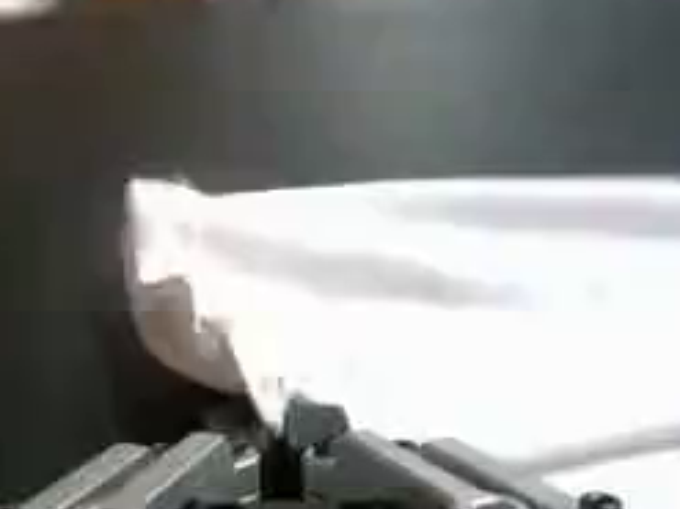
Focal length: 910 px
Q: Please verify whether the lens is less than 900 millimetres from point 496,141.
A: yes
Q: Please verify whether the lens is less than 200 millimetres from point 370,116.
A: no
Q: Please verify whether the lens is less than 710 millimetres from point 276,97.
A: yes
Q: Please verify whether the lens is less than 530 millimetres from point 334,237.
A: yes
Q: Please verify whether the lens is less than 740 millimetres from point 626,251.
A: yes
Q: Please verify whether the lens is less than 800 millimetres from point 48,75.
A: yes
